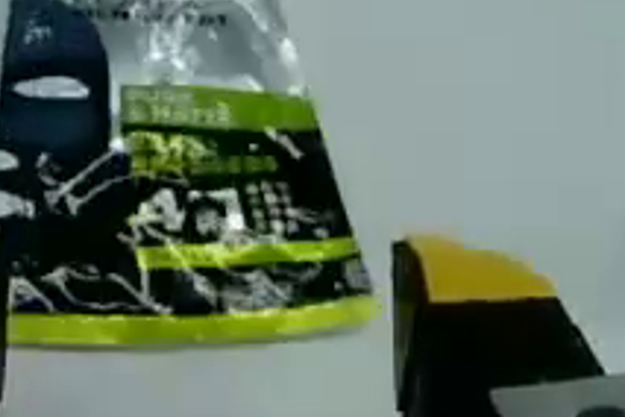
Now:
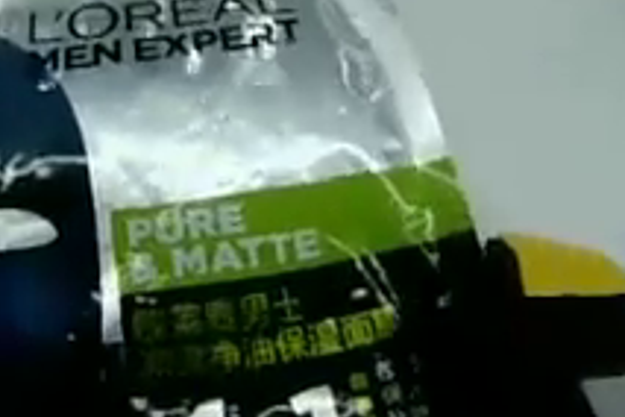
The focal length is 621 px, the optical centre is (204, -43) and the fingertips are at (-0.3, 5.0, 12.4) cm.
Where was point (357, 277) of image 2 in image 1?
[253, 138]
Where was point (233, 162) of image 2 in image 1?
[189, 76]
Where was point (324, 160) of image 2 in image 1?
[237, 82]
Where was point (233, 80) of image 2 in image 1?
[190, 39]
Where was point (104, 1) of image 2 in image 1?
out of view
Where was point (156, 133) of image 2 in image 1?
[146, 55]
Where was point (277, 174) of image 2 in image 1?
[212, 84]
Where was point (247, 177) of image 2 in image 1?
[197, 83]
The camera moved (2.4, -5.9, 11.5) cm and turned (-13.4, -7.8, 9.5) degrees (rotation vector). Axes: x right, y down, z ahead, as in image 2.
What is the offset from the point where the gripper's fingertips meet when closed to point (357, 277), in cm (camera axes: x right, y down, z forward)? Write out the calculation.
Same point in image 1: (253, 138)
Lens distortion: too large to triangulate
Depth by eye ≈ 11.4 cm
Right of the camera ≈ 3.2 cm
Down from the camera ≈ 6.6 cm
Offset = (right, down, depth) − fingertips = (3.2, 6.6, 11.4) − (-0.3, 5.0, 12.4) = (3.5, 1.6, -1.0) cm
Between the fingers? maybe
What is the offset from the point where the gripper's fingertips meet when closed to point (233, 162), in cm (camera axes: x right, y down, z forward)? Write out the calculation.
Same point in image 1: (189, 76)
Lens distortion: small
Without the rotation = (189, 76) rotated by (13.4, 7.8, -9.5) degrees = (281, -76)
Parallax in y = -76 − 162 = -238 px
Pixels from centre = -76 − (-43) = -33 px
Depth = (focal length × move down − pixels from centre × move ahead) / parallax = (621 × (-5.9) − (-33) × 11.5) / (-238) = (-3663.9 − (-379.5)) / (-238) = -3284.4 / (-238) = 13.8 cm
Right of the camera ≈ 0.7 cm
Down from the camera ≈ 4.7 cm
Offset = (right, down, depth) − fingertips = (0.7, 4.7, 13.8) − (-0.3, 5.0, 12.4) = (1.0, -0.3, 1.4) cm
Between the fingers? maybe
